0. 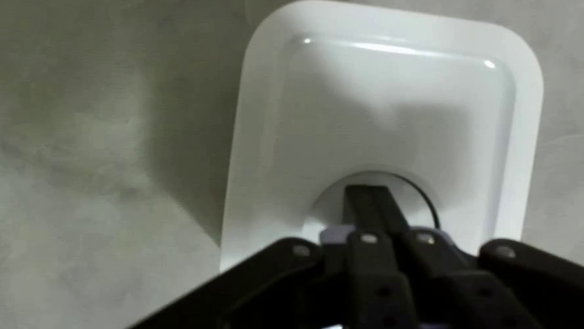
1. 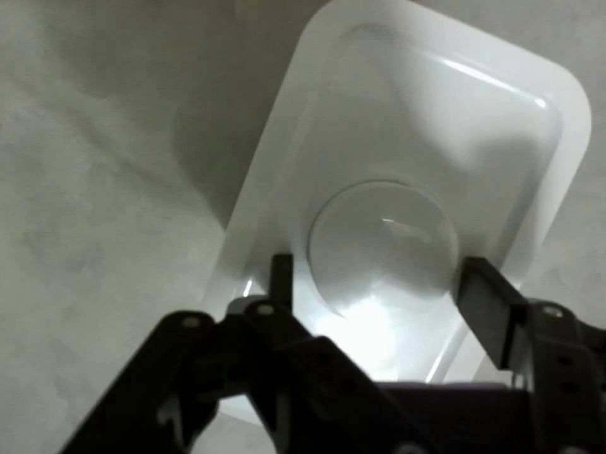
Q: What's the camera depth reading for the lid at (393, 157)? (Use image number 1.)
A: Approx. 6.6 inches
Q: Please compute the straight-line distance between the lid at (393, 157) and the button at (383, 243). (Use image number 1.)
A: Approx. 1.2 inches
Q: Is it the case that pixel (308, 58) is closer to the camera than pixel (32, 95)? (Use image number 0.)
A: Yep
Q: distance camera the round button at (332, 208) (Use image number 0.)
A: Approx. 6.8 inches
